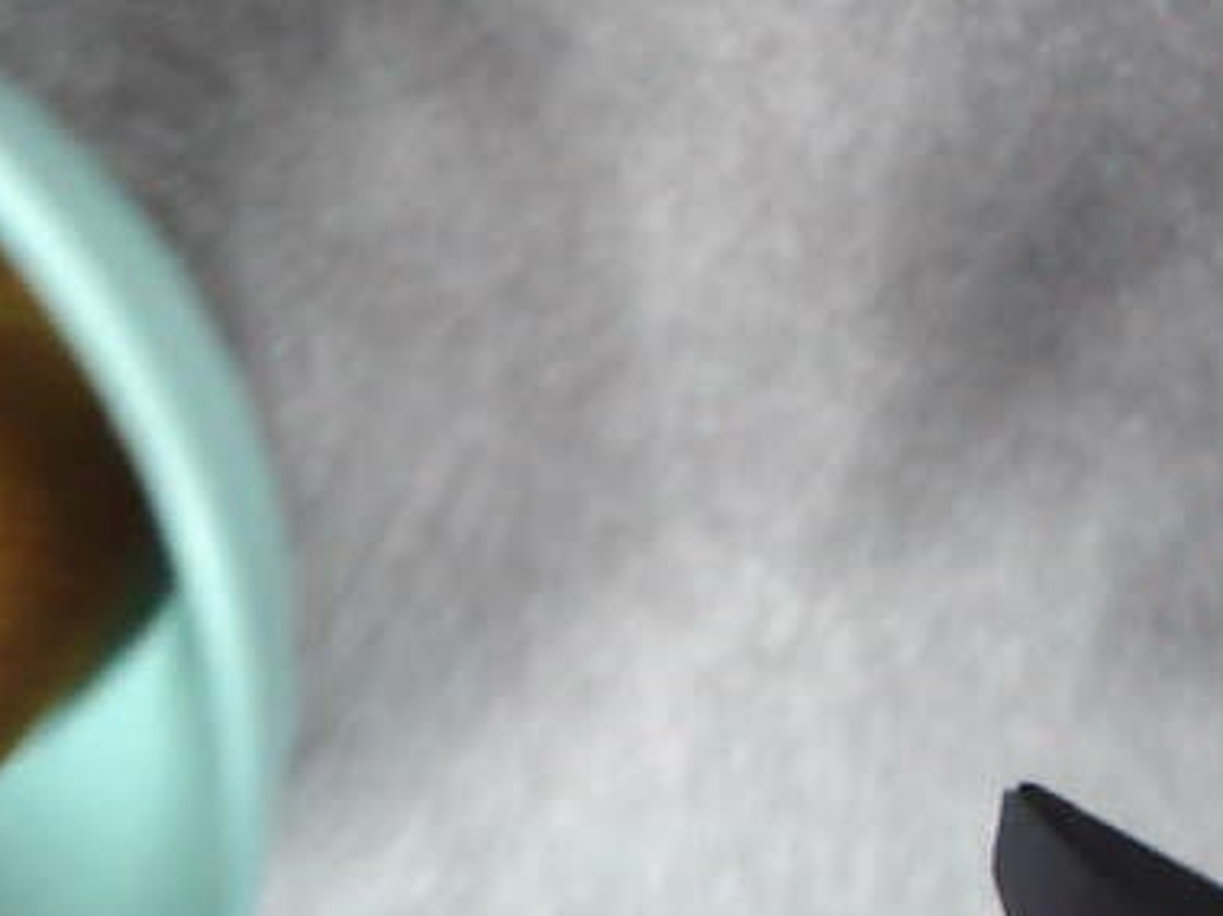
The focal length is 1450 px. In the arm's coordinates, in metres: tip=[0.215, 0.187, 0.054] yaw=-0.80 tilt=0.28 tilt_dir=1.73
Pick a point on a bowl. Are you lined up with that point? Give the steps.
Bowl: at (230, 656)
Going straight down, the gripper lands at: (534, 711)
Gap right in the picture: about -0.010 m
Gap up in the picture: about 0.024 m
Picture right, in the arm's axes = (cos(yaw), sin(yaw)) = (cos(-0.80), sin(-0.80)) = (0.697, -0.717)
Picture up, in the arm's axes = (-sin(yaw), cos(yaw)) = (0.717, 0.697)
Move = gap right * picture right + gap up * picture up = -0.010 * (0.697, -0.717) + 0.024 * (0.717, 0.697) = (0.010, 0.024) m
New position = tip + move = (0.215, 0.187) + (0.010, 0.024) = (0.225, 0.211) m
Length of the move = sqrt(0.010^2 + 0.024^2) = 0.026 m
Lined up (within 0.02 m)? 0.026 >= 0.02, so no
